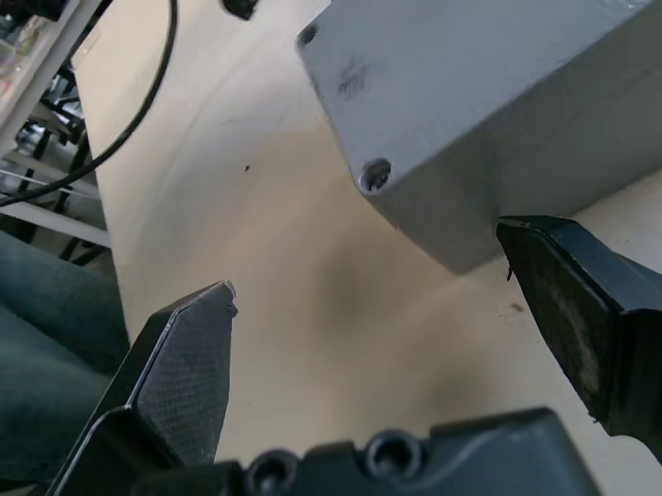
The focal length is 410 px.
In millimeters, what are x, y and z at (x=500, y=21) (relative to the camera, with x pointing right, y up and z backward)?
(35, 46, -82)

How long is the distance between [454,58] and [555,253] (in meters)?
0.046

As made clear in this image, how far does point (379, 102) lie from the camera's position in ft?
0.318

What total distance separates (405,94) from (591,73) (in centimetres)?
3.6

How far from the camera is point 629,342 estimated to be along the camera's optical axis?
6.1 cm

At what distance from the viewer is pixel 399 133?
0.088 m

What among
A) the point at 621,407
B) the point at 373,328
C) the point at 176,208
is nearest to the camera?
the point at 621,407

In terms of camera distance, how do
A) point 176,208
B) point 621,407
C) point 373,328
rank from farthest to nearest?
point 176,208 > point 373,328 > point 621,407

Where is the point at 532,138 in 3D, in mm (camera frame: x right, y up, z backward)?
(42, 22, -84)

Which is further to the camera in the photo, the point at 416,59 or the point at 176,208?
the point at 176,208

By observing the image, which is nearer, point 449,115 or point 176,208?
point 449,115

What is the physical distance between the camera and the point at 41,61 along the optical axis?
851 millimetres

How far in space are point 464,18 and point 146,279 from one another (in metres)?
0.222

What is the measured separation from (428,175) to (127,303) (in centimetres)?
22.5

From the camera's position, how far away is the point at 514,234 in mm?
86

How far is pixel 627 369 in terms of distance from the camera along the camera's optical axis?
0.204 ft

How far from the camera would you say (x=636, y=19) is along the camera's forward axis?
0.065 metres

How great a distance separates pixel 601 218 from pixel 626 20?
6.0cm

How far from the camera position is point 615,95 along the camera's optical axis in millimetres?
79

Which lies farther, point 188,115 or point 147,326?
point 188,115

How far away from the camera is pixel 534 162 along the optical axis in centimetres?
9.1

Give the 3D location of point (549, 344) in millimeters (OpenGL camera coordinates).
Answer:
(45, -21, -83)

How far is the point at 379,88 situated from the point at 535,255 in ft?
0.175
